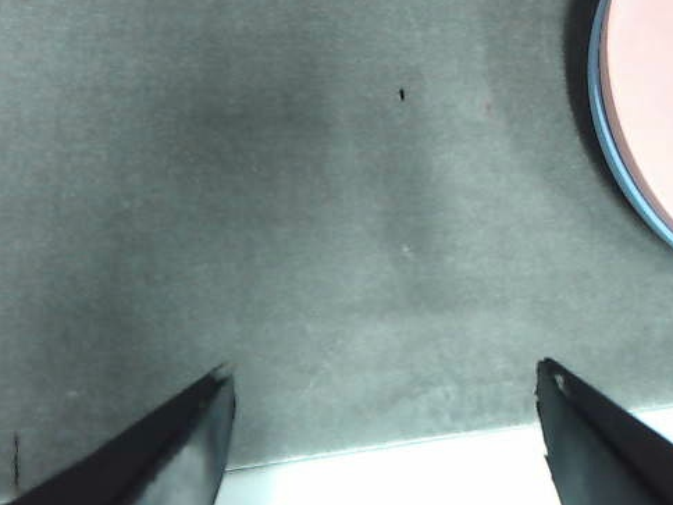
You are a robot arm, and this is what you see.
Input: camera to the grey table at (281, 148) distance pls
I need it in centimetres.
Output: It's 27.2 centimetres away.
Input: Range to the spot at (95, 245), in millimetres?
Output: The spot at (95, 245) sits about 254 millimetres away.
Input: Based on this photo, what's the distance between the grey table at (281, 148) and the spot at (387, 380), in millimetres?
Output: My estimate is 109 millimetres.
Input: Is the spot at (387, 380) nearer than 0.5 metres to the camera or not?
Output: yes
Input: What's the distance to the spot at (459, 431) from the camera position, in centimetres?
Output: Roughly 27.1 centimetres from the viewpoint.
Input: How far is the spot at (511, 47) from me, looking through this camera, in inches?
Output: Roughly 11.8 inches from the viewpoint.
